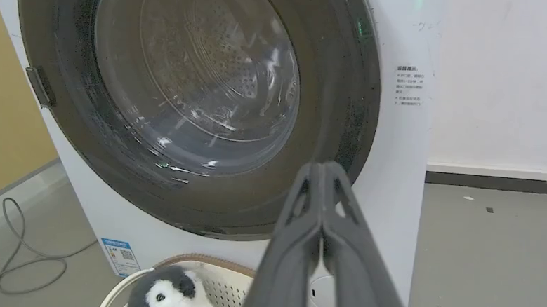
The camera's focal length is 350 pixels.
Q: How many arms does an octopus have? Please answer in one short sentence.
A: An octopus has eight arms.
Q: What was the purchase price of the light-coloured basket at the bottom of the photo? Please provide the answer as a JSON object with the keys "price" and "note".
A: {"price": null, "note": "The purchase price of the basket cannot be determined from the photo."}
Q: If I'm looking through this camera, how far away is the surface at (372, 29)? (in millimetres) Format: JSON
A: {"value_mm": 332}
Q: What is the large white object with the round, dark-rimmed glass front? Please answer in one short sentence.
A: It is a front-loading washing machine.
Q: Depth to the door near (352, 114), please. (in millimetres) Format: JSON
A: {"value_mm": 374}
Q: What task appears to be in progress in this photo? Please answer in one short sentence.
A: The gripper appears to be handling laundry items at a front-loading washing machine.
Q: Quick one: depth of the surface at (22, 29)? (in millimetres) Format: JSON
A: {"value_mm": 497}
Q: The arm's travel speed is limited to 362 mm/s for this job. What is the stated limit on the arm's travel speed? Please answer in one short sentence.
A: The arm's travel speed is limited to 362 mm/s.
